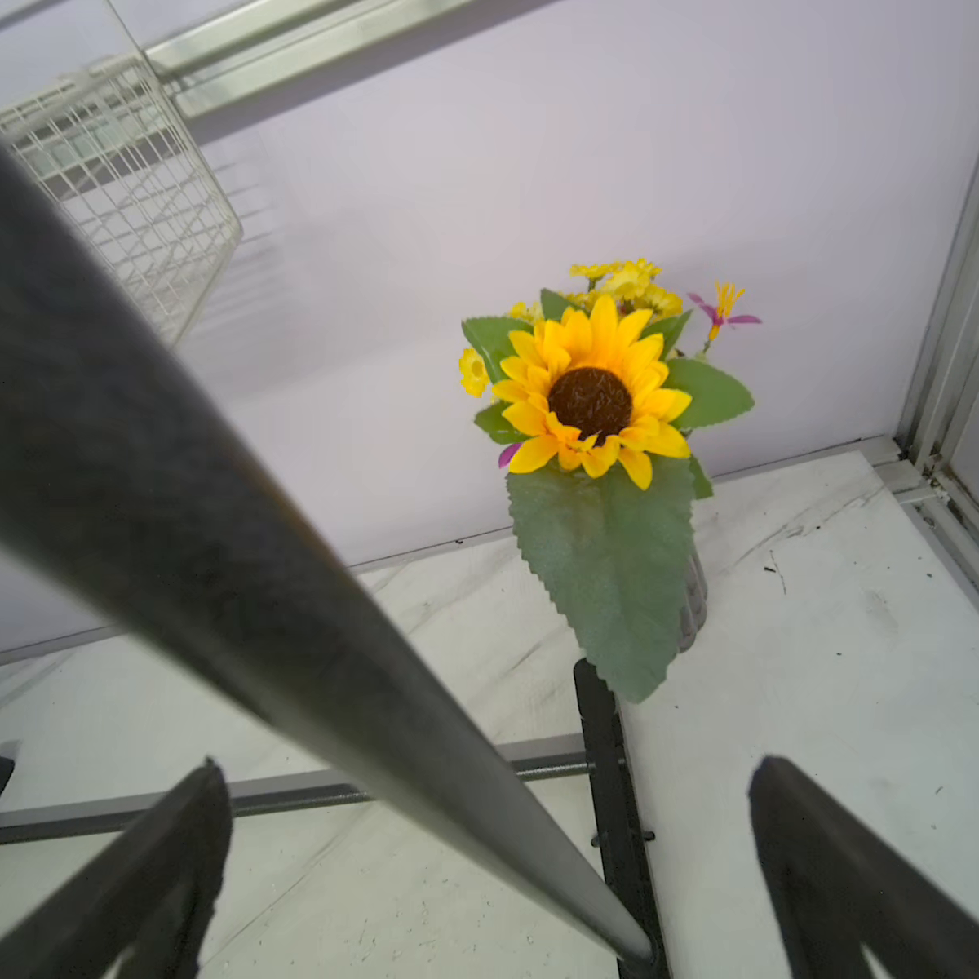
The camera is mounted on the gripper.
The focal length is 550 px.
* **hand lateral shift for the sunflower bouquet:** Right by 5 cm
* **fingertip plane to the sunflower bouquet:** 16 cm
